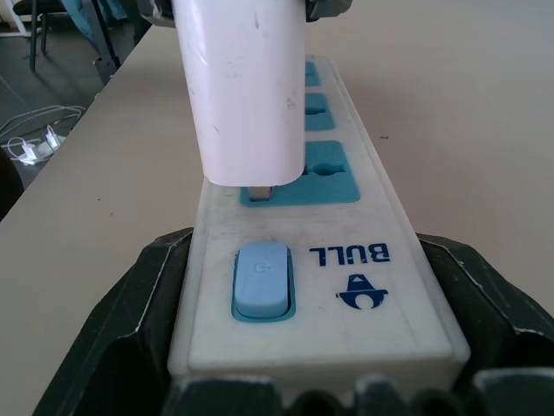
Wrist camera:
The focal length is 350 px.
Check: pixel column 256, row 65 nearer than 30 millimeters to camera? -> no
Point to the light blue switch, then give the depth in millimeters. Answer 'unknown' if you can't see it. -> column 261, row 279, 71 millimeters
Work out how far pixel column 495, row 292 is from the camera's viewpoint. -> 64 millimeters
